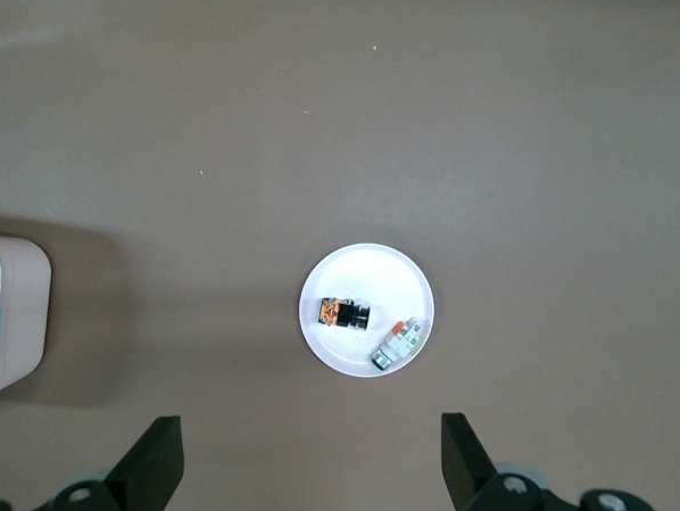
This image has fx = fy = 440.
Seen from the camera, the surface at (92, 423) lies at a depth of 62.7 centimeters.
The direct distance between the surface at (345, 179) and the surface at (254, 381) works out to 31.3 centimeters.
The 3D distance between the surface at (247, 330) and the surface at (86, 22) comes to 48.0 centimeters.
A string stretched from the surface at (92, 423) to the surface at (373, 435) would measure 40.6 centimeters.
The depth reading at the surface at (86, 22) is 60.6 centimeters.
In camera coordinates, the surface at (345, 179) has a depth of 61.2 centimeters.
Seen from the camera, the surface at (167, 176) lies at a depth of 61.3 centimeters.
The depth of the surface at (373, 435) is 62.6 centimeters.
